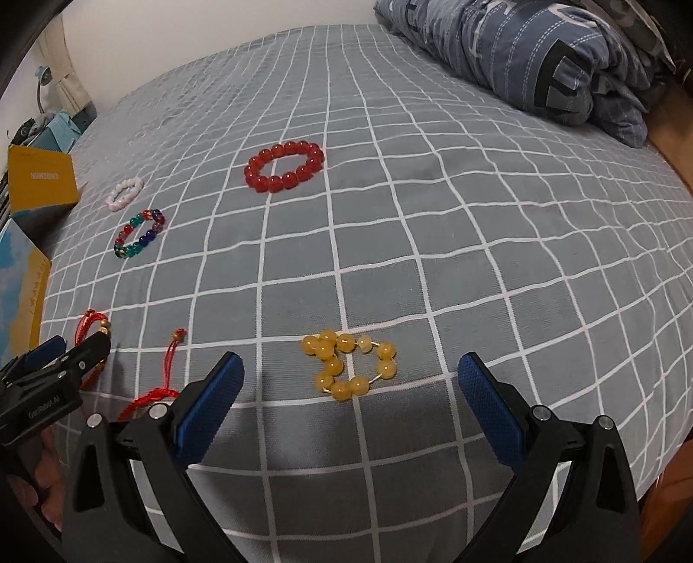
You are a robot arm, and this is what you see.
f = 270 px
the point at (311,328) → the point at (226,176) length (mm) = 184
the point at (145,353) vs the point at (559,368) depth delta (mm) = 25
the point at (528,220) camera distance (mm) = 166
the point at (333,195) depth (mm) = 195
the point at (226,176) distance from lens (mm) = 226
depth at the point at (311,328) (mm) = 143
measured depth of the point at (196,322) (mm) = 147
